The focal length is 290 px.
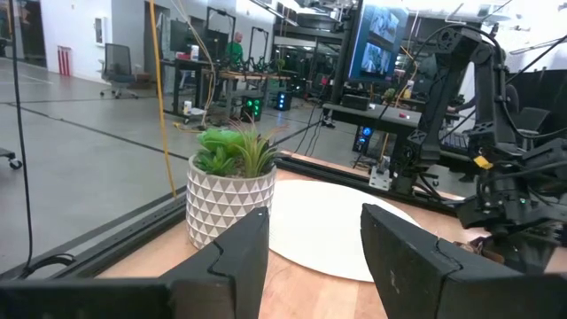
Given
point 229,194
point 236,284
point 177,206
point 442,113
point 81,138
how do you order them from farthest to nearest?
point 81,138
point 442,113
point 177,206
point 229,194
point 236,284

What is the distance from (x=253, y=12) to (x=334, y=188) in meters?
5.390

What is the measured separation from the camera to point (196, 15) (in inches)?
189.30

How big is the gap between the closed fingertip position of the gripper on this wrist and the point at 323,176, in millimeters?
685

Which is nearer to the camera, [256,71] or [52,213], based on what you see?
[52,213]

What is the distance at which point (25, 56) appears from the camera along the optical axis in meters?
5.557

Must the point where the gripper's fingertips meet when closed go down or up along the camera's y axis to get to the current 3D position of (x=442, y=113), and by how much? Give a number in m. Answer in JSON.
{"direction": "up", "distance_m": 0.130}

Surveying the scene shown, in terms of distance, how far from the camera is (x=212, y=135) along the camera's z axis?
41.9 centimetres

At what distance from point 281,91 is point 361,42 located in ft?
13.481

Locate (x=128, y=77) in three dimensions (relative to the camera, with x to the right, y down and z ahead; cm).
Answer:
(-293.3, -159.2, 529.6)

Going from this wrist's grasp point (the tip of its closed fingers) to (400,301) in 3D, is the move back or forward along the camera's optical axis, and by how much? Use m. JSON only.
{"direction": "back", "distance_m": 0.034}

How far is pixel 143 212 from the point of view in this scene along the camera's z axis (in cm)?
201.9

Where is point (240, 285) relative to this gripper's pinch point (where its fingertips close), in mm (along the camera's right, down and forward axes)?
(-20, 9, -45)

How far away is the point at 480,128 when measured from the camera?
53.3 cm

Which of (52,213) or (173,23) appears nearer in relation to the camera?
(52,213)

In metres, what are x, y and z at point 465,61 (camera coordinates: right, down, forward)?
(0.378, -0.214, 0.599)

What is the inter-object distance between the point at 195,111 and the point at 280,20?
7.843 ft

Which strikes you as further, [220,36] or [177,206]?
[220,36]

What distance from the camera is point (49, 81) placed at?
5249 mm

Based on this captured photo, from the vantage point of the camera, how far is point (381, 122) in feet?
4.037

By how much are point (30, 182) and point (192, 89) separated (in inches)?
124.58

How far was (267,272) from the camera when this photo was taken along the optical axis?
404 mm

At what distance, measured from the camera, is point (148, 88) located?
5996 millimetres

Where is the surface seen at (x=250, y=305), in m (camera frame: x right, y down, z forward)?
(-0.009, 0.037, 0.075)

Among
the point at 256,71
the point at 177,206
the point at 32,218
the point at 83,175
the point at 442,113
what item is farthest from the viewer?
the point at 256,71

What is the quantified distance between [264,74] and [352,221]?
4627mm

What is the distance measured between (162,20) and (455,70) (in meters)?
4.922
